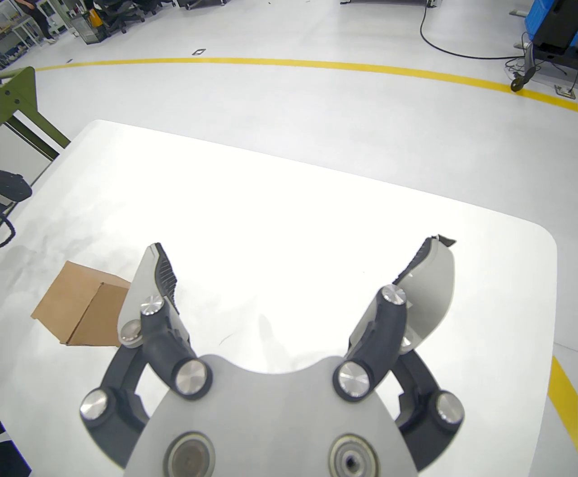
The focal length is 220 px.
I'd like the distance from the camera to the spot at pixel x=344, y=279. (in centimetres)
28 cm
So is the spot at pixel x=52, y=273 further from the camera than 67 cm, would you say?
no
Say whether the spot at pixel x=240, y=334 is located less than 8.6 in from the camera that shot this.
no
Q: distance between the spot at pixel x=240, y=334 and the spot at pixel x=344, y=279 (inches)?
6 in
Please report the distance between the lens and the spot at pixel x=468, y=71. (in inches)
52 in
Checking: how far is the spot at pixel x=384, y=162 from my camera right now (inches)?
43 in
